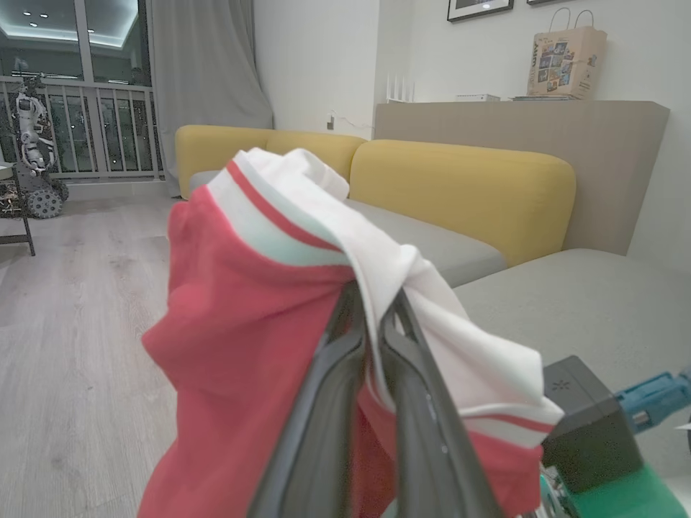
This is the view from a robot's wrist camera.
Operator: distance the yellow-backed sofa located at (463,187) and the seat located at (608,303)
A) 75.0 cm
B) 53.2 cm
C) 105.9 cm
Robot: A
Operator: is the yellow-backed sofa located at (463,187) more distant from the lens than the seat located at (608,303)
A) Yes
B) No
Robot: A
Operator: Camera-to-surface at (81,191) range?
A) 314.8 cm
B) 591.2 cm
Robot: A
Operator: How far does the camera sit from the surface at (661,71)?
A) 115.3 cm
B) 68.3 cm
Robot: A
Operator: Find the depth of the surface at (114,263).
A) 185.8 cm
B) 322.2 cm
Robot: A
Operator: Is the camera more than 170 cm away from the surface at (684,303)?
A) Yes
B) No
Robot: B
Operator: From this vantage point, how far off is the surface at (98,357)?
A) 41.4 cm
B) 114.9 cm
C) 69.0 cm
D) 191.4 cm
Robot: B
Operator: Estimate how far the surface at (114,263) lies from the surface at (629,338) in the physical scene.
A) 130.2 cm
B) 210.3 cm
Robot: B
